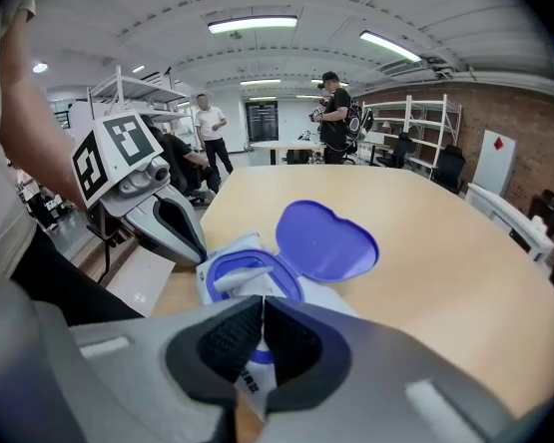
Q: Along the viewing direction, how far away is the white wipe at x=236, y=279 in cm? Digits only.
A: 12.2
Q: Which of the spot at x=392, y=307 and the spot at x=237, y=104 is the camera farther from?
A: spot at x=237, y=104
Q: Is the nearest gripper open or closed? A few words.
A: Closed, or nearly so
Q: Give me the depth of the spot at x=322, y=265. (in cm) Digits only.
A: 13.7
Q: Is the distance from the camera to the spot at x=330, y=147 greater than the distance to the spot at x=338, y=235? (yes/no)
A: yes
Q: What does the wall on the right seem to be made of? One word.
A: Brick
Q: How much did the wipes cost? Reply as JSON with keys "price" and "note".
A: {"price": null, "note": "The photo doesn't show what the wipes cost."}
